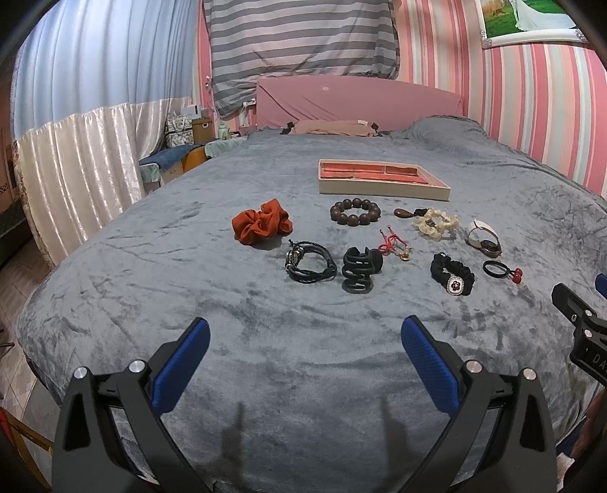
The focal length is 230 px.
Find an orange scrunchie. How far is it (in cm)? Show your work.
Location: (262, 222)
Edges: (234, 235), (288, 213)
Size in pixels = √((288 − 234)² + (235 − 213)²) = 58 px
Real size ≈ 8.9 cm
Distance = focal length × real size ÷ size in pixels = 230 × 8.9 ÷ 58 = 35.3 cm
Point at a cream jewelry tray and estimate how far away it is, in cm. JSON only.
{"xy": [383, 188], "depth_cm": 50.2}
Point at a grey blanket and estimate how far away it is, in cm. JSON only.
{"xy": [266, 360], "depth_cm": 18.3}
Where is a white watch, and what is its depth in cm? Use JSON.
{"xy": [483, 237], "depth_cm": 35.4}
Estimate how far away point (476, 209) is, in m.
0.461
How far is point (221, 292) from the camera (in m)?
0.256
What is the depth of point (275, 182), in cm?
60.3
